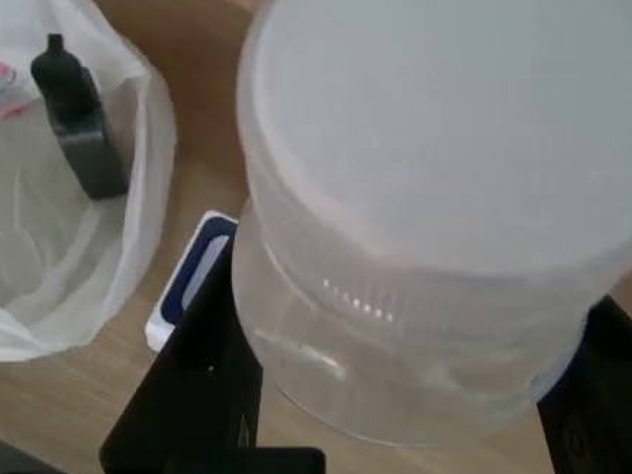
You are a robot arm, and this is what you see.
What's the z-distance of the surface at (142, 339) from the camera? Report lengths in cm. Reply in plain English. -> The surface at (142, 339) appears at a camera distance of 38.9 cm.
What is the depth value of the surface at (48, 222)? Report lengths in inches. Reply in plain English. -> Along the camera's viewing axis, the surface at (48, 222) is 16.8 in out.
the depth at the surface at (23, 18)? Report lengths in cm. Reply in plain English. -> Measured from the camera, the surface at (23, 18) is 39.4 cm away.
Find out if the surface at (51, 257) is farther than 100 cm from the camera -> no
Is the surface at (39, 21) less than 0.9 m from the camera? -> yes
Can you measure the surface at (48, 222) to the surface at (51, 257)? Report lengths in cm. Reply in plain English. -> Measured in 3D, the distance from the surface at (48, 222) to the surface at (51, 257) is 3.4 cm.
